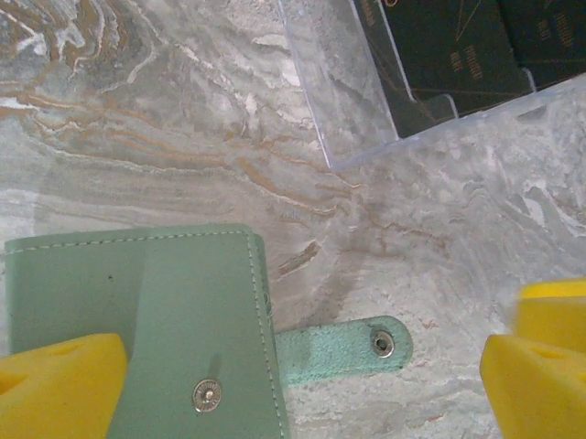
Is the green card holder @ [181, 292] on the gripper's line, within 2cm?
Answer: Nope.
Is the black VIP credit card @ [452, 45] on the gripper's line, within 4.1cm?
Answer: Nope.
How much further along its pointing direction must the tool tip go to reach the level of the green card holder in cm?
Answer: Measured along the approach axis, the fingertips are short of the green card holder by 1.6cm.
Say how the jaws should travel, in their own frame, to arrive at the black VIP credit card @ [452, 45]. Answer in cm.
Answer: In the gripper's frame, the offset from the fingertips to the black VIP credit card @ [452, 45] is 6.5cm right, 7.4cm up and 10.6cm forward.
